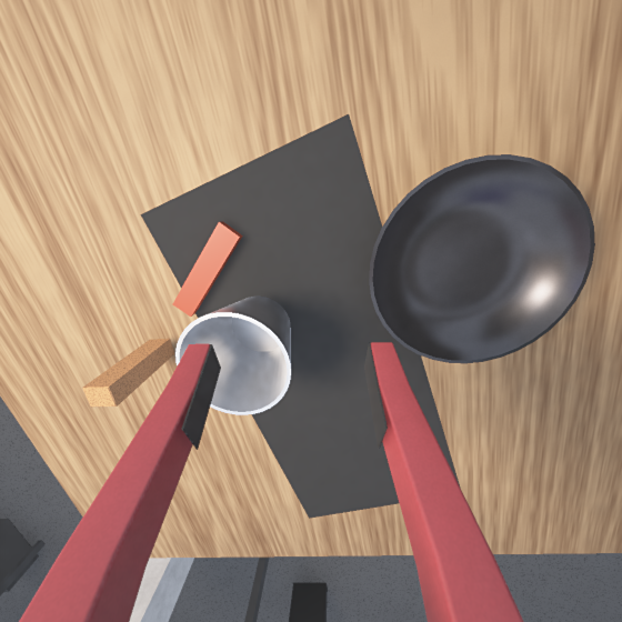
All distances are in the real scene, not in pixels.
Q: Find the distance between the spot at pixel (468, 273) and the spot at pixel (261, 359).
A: 21 centimeters
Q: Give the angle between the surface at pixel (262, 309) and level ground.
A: 80°
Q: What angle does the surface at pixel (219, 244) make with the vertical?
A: 90°
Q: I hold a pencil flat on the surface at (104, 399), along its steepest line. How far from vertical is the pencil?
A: 90°
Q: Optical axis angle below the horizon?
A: 68°
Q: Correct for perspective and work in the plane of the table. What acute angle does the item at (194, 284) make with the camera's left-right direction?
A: 54°
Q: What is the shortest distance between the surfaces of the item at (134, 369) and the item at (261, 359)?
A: 6 centimeters
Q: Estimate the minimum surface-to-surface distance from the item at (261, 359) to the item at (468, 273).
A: 8 centimeters
